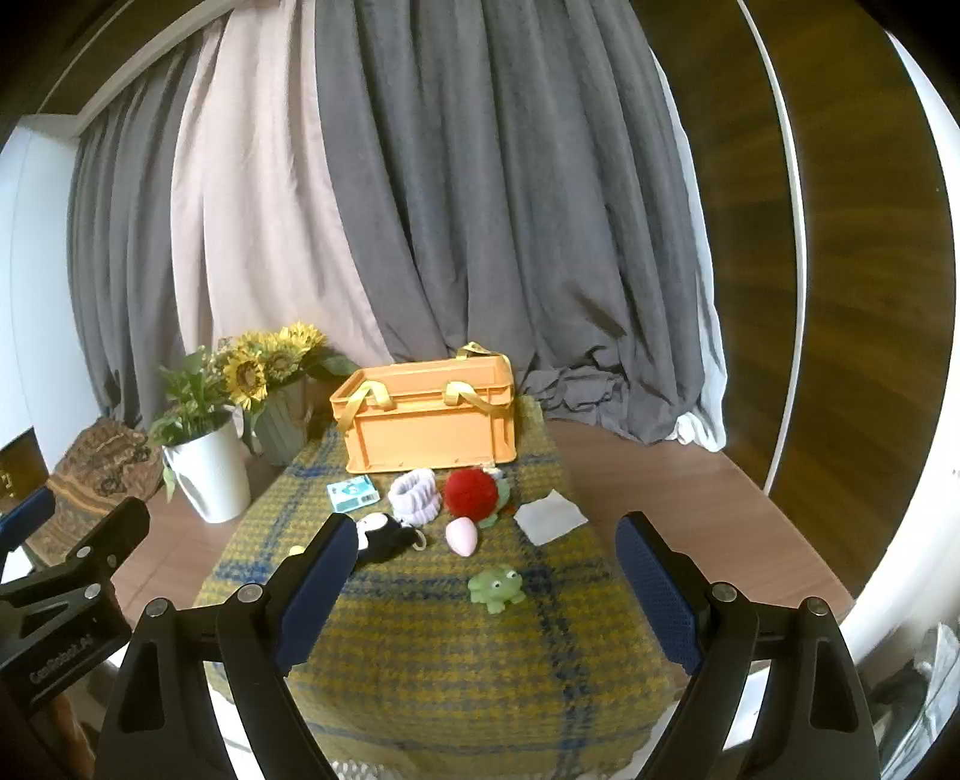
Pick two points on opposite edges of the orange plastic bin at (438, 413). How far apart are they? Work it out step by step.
Physical span ≈ 28.1 cm
Edges: (335, 418), (512, 401)
Apparent span = √((512 - 335)² + (418 - 401)²) = 178 px
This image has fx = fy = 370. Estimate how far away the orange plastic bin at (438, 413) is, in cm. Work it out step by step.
Distance from the camera = focal length · physical span / apparent span = 370 · 28.1 / 178 = 58.4 cm
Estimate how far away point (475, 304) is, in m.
0.70
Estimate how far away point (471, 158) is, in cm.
56.1
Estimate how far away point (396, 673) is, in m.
0.27
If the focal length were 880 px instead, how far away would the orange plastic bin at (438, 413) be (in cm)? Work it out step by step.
Distance from the camera = focal length · physical span / apparent span = 880 · 28.1 / 178 = 138.9 cm
